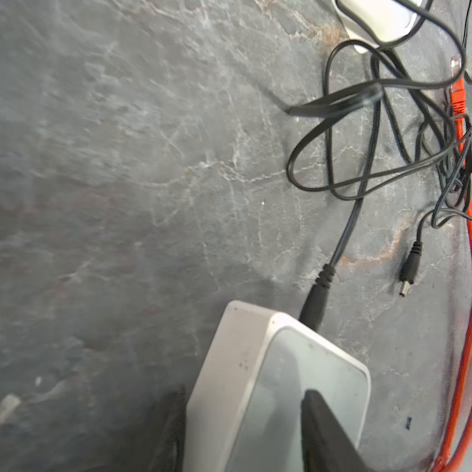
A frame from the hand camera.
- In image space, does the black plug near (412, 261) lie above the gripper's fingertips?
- yes
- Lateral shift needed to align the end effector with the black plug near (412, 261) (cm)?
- 11.0cm to the right
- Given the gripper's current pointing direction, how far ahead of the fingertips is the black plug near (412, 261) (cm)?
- 10.5cm
